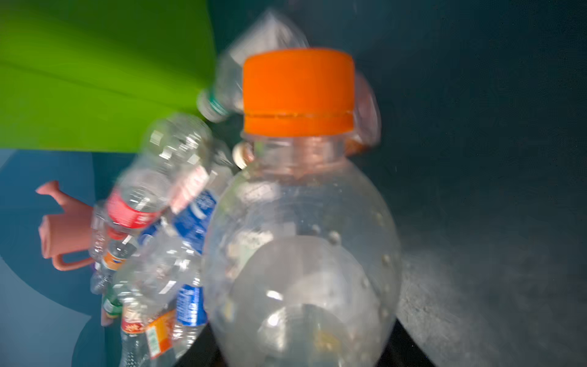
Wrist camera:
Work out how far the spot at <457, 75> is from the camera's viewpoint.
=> approximately 0.151m
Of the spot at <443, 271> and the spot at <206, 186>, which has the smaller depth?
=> the spot at <443, 271>
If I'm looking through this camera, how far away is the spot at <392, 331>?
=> approximately 0.062m
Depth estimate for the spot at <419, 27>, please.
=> approximately 0.166m
